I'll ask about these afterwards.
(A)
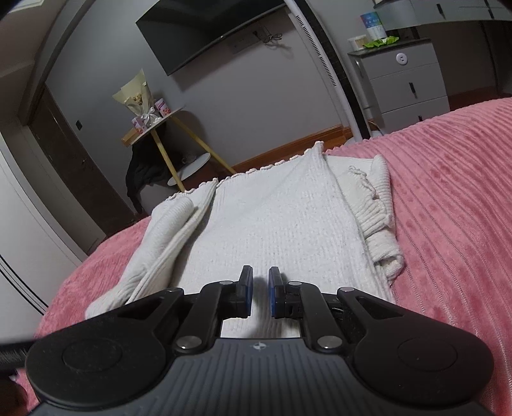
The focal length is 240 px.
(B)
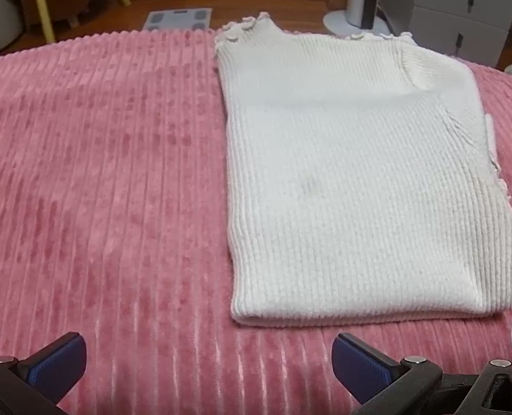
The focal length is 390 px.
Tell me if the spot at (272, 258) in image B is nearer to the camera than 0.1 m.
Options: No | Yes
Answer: No
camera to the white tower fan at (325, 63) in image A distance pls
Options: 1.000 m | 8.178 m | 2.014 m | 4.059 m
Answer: 1.000 m
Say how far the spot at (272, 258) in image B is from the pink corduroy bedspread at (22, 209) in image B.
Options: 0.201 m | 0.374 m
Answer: 0.201 m
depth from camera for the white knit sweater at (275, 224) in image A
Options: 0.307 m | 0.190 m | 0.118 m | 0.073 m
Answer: 0.190 m
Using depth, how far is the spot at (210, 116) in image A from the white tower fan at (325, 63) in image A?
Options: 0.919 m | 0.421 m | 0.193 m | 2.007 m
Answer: 0.919 m
